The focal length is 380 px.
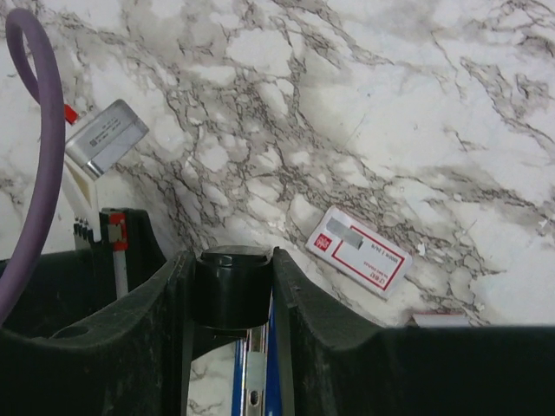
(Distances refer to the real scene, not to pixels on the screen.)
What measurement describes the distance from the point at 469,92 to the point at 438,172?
0.224ft

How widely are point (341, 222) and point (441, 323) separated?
9.4 cm

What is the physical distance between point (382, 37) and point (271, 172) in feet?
0.46

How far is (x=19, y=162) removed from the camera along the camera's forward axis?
0.31 meters

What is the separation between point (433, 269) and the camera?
0.918 feet

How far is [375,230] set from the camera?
0.29 meters

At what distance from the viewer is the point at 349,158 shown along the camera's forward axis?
0.969ft

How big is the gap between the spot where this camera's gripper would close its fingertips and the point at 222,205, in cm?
15.0

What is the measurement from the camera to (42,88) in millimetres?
114

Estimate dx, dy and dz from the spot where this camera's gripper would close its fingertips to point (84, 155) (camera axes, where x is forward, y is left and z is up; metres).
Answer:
(0.029, 0.077, 0.046)

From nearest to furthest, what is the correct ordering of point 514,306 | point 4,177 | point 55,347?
point 55,347
point 514,306
point 4,177

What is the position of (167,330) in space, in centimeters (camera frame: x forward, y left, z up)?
(8.6, 2.6, -2.9)

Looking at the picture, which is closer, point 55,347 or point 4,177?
point 55,347

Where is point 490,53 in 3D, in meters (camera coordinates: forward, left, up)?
(0.303, -0.164, 0.120)

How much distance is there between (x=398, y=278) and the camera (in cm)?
26.3

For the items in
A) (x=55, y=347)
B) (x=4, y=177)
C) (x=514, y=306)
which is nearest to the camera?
(x=55, y=347)

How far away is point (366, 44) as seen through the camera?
0.31 meters

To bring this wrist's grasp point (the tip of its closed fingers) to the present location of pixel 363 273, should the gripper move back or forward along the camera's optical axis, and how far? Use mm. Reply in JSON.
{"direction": "forward", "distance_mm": 118}

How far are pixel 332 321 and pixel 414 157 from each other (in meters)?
0.24

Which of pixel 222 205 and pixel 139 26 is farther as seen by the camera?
pixel 139 26

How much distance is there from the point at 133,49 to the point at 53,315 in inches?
9.39

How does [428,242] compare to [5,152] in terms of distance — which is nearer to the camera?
[428,242]

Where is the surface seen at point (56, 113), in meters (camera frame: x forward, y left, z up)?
(0.113, 0.070, 0.030)

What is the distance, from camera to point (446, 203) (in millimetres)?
287

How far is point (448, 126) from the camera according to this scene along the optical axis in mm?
295

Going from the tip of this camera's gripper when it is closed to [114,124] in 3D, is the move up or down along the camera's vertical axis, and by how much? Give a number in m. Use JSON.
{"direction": "up", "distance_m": 0.063}

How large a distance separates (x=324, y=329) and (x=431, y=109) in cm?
26.9
